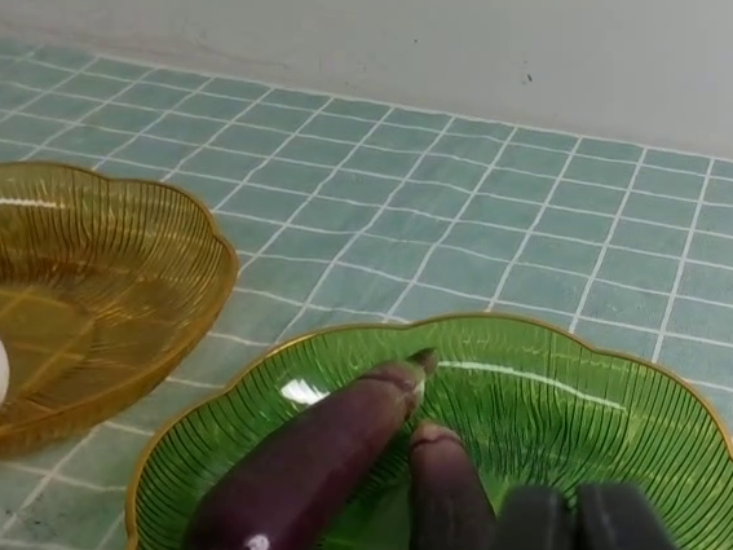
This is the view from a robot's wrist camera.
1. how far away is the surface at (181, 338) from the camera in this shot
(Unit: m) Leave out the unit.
0.587
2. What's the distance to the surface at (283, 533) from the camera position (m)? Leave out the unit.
0.449
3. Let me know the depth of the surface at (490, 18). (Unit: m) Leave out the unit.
0.817
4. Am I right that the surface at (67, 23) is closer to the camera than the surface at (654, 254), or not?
No.
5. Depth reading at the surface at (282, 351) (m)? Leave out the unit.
0.542
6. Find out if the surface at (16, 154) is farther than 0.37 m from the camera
Yes.
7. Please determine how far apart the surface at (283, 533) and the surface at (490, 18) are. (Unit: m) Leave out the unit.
0.475
